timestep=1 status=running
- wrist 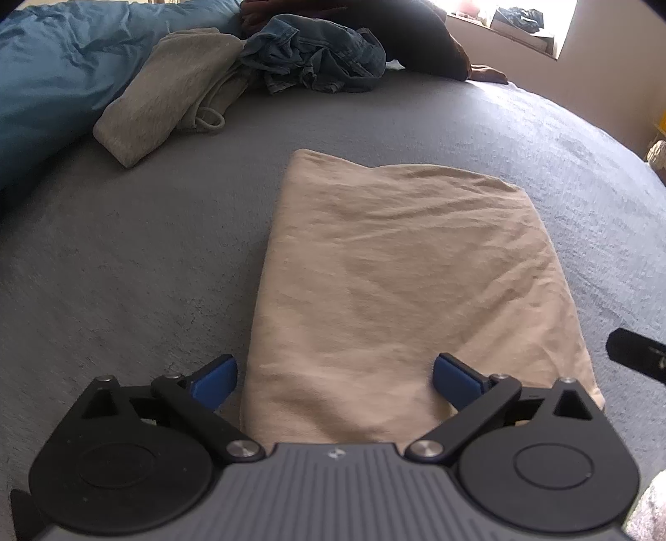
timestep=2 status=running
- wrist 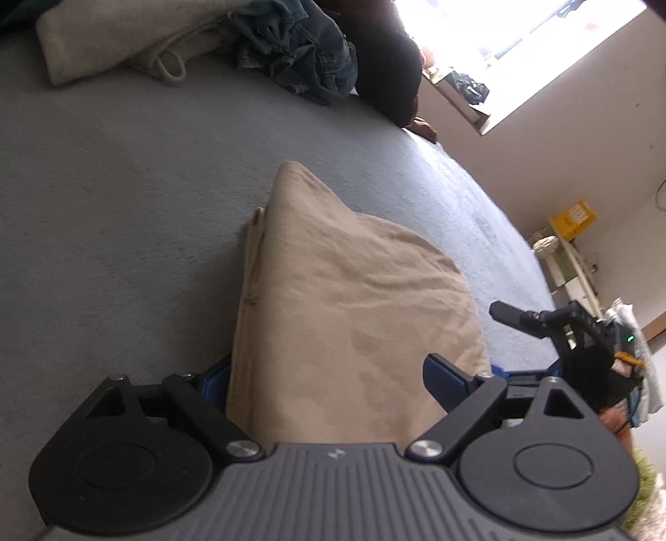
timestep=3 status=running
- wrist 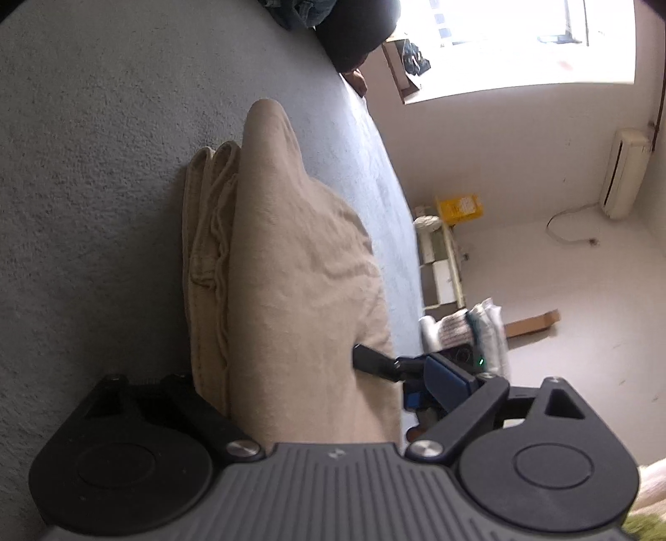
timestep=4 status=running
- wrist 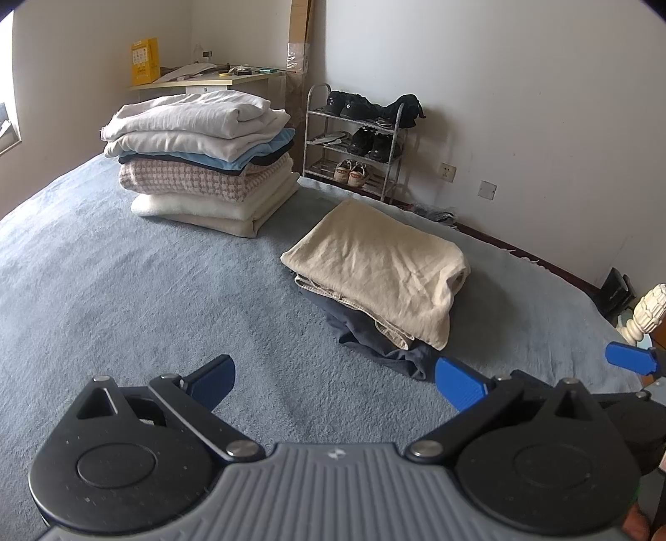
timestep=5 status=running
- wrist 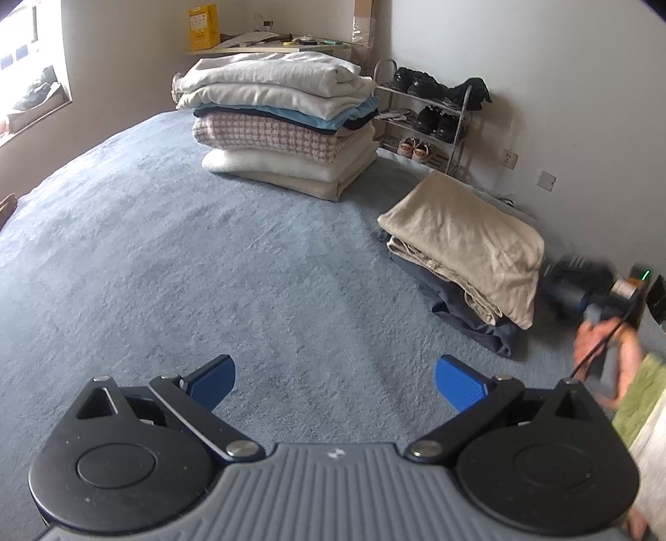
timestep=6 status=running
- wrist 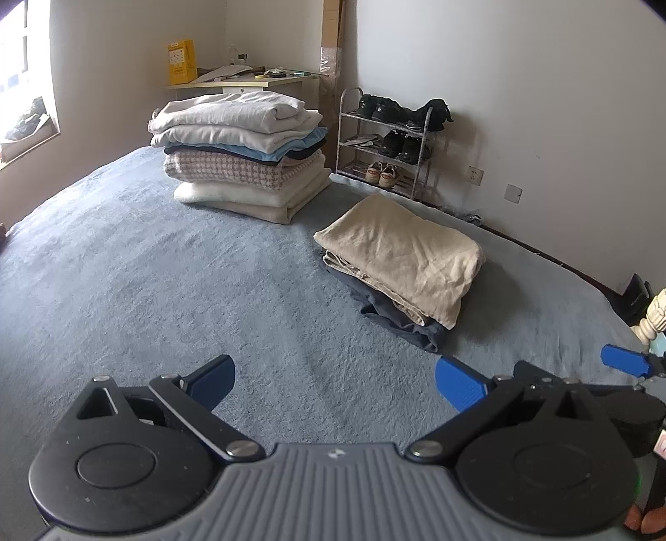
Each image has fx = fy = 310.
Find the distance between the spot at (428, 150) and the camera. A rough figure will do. From where the picture was taken, the spot at (428, 150) is about 133 centimeters away.
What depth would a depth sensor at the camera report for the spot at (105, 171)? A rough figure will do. The spot at (105, 171) sits 85 centimeters from the camera.
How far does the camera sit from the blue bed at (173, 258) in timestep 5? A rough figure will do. The image puts the blue bed at (173, 258) in timestep 5 at a depth of 40 centimeters.
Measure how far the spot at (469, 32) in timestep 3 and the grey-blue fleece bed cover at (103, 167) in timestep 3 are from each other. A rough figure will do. distance from the spot at (469, 32) in timestep 3 to the grey-blue fleece bed cover at (103, 167) in timestep 3 is roughly 236 centimeters
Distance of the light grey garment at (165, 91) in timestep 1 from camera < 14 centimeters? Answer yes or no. no
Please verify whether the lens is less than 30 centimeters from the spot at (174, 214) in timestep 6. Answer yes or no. no
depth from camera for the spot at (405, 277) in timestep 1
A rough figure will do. The estimated depth of the spot at (405, 277) in timestep 1 from the camera is 18 centimeters.
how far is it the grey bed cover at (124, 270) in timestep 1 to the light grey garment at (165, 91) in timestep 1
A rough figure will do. The Euclidean distance from the grey bed cover at (124, 270) in timestep 1 to the light grey garment at (165, 91) in timestep 1 measures 23 centimeters.
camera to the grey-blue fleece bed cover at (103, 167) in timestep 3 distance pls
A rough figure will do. The depth of the grey-blue fleece bed cover at (103, 167) in timestep 3 is 8 centimeters.
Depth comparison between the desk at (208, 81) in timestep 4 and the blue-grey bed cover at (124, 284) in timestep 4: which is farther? Of the desk at (208, 81) in timestep 4 and the blue-grey bed cover at (124, 284) in timestep 4, the one with the larger depth is the desk.
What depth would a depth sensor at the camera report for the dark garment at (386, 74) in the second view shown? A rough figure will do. The dark garment at (386, 74) in the second view shown lies at roughly 59 centimeters from the camera.
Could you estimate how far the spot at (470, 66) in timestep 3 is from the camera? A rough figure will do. The image puts the spot at (470, 66) in timestep 3 at a depth of 161 centimeters.
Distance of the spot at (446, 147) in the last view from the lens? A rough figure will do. Measured from the camera, the spot at (446, 147) in the last view is 139 centimeters away.
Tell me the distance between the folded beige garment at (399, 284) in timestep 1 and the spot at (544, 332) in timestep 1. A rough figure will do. Between the folded beige garment at (399, 284) in timestep 1 and the spot at (544, 332) in timestep 1, the distance is 10 centimeters.
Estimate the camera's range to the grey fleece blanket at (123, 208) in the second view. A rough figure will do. In camera coordinates, the grey fleece blanket at (123, 208) in the second view has a depth of 15 centimeters.
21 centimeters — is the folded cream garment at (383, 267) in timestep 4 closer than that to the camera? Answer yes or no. no
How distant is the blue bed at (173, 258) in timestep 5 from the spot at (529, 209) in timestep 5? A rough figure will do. The Euclidean distance from the spot at (529, 209) in timestep 5 to the blue bed at (173, 258) in timestep 5 measures 154 centimeters.
